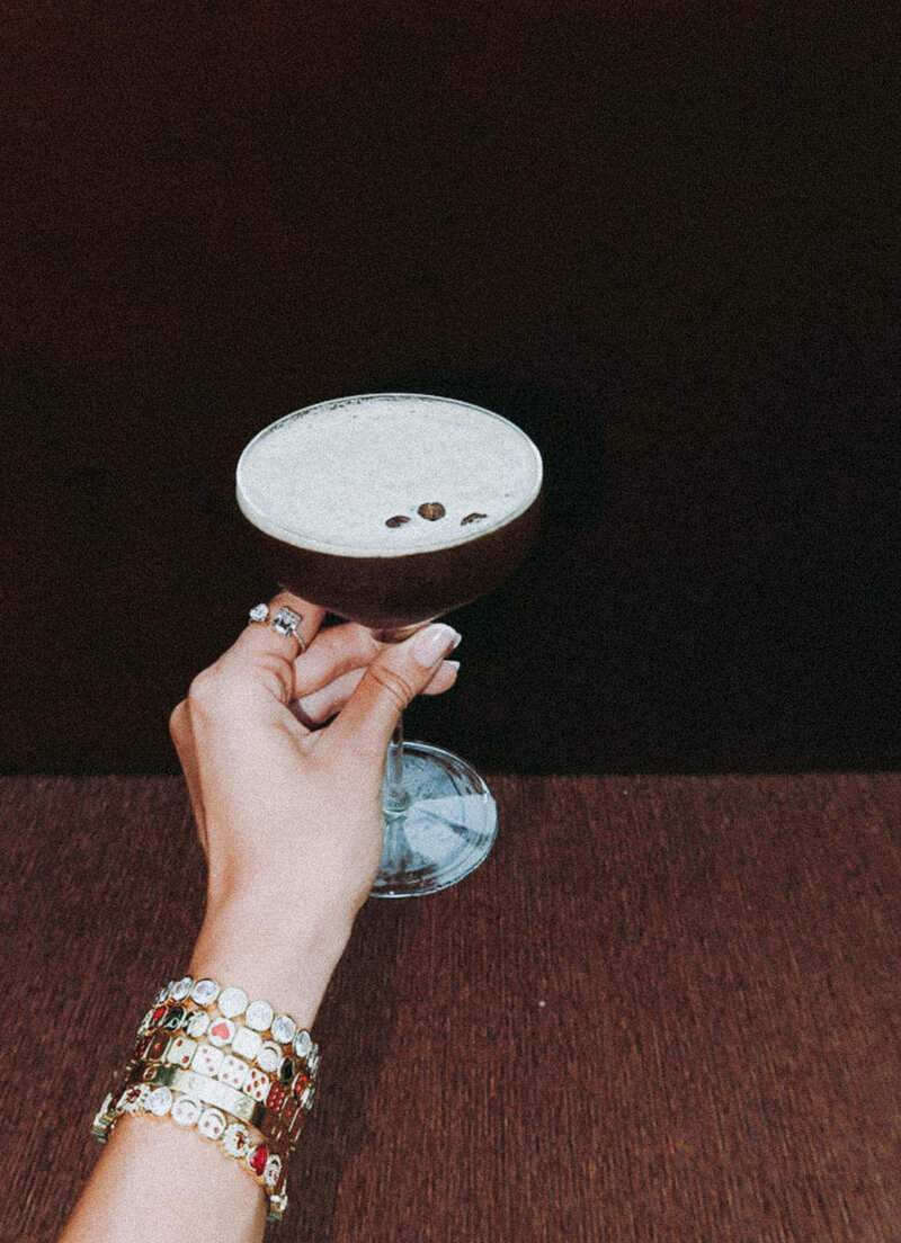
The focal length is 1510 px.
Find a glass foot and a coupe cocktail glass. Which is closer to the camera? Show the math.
Glass foot: pixel (435, 825), depth ≈ 56.7 cm
Coupe cocktail glass: pixel (398, 569), depth ≈ 45.4 cm
Depths: 45.4 < 56.7
Closer to the camera: coupe cocktail glass
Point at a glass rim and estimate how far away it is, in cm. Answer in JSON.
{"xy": [355, 548], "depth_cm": 44.9}
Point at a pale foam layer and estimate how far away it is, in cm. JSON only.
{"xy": [386, 474], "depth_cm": 49.1}
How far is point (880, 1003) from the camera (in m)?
0.489
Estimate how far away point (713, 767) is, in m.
0.602
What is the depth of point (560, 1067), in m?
0.468
